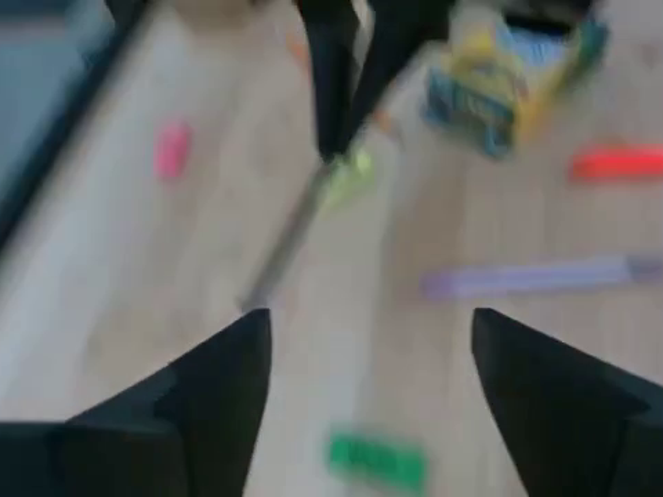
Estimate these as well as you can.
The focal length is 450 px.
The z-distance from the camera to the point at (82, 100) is 0.42 m.
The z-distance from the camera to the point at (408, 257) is 0.27 m.
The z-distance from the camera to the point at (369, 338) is 0.25 m.
